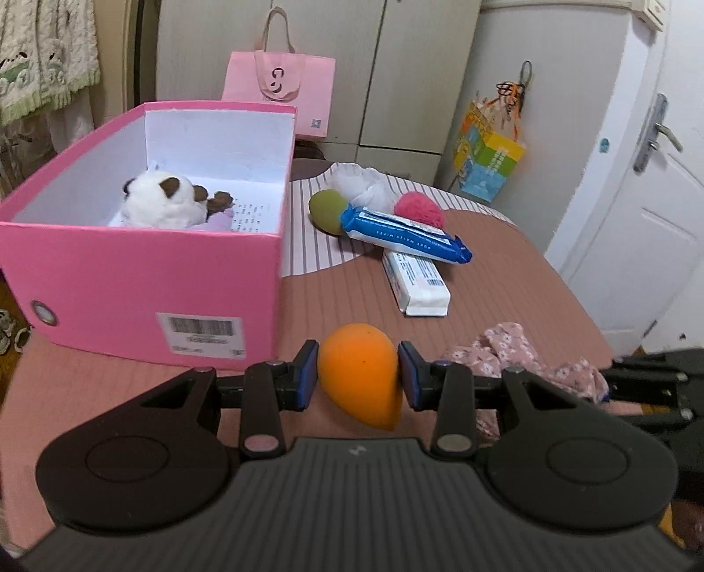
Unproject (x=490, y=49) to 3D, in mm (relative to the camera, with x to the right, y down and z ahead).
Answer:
(470, -771, 877)

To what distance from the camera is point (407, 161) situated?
3.913ft

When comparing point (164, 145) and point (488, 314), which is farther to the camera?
point (164, 145)

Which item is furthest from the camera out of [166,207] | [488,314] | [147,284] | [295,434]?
[488,314]

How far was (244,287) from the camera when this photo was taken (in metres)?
0.153

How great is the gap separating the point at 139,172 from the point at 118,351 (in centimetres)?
27.0

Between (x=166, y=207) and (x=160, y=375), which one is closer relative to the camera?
(x=160, y=375)

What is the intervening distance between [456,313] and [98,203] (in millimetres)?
371

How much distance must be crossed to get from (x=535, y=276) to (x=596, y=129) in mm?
462

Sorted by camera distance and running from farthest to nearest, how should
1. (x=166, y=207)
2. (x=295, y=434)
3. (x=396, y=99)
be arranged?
1. (x=396, y=99)
2. (x=166, y=207)
3. (x=295, y=434)

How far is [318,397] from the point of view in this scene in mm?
201

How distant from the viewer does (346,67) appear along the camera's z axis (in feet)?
2.976

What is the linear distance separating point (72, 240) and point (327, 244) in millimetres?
246

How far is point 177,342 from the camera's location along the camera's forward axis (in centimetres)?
17.6

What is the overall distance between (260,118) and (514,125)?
71.6 centimetres

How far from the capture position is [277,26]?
0.760 meters

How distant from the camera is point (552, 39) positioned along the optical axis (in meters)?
0.589

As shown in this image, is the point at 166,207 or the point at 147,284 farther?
the point at 166,207

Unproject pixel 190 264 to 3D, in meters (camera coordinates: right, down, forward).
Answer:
(-0.077, -0.004, 0.140)

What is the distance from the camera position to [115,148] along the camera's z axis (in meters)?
0.268

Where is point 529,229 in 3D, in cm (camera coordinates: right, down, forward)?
(45.2, -11.2, 76.7)

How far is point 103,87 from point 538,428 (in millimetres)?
1366

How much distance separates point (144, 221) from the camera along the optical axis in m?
0.226
